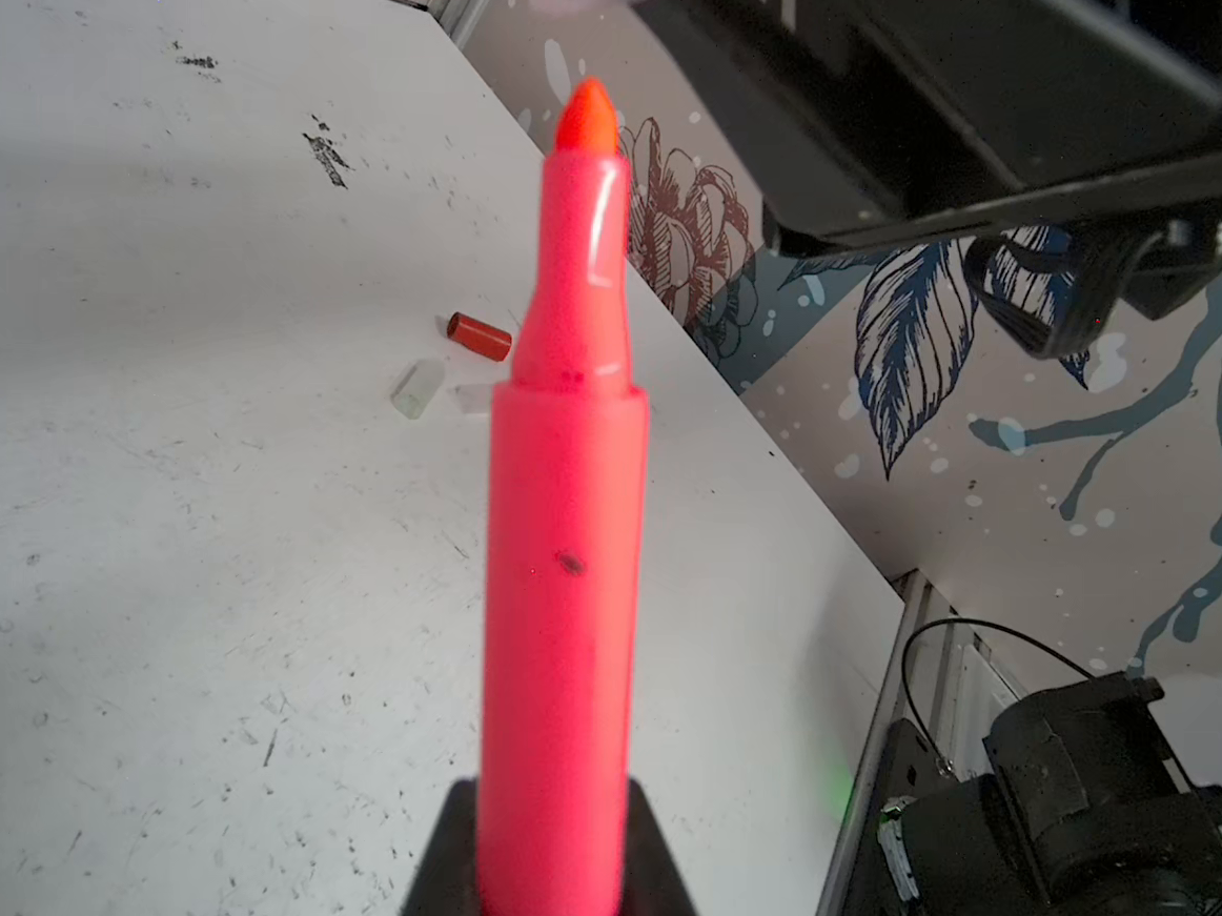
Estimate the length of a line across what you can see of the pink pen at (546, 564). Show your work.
Real span ≈ 1.4 cm
Edge pixels: (487, 563), (637, 568)
Span in the image = √((637 − 487)² + (568 − 563)²) = 150 px
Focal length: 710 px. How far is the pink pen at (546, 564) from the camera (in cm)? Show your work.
Depth = focal length × real span / span in the image = 710 × 1.4 / 150 = 6.6 cm
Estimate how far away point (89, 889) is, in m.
0.191
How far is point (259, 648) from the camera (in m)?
0.256
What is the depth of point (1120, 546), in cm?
56.4
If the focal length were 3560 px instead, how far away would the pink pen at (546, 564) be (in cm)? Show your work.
Depth = focal length × real span / span in the image = 3560 × 1.4 / 150 = 33.2 cm
